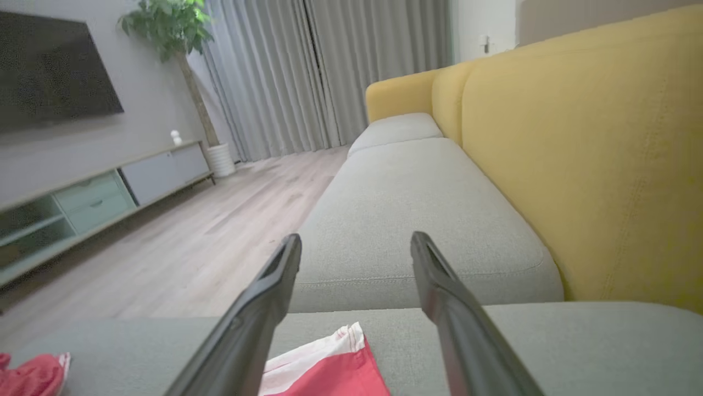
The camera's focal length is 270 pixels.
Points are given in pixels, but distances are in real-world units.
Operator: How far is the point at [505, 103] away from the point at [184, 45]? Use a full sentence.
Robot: The point at [505, 103] and the point at [184, 45] sit about 3.26 m from each other.
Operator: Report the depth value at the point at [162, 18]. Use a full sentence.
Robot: The distance between the lens and the point at [162, 18] is 2.44 m.
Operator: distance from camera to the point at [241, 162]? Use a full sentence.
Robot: From the lens, the point at [241, 162] is about 3.81 m away.
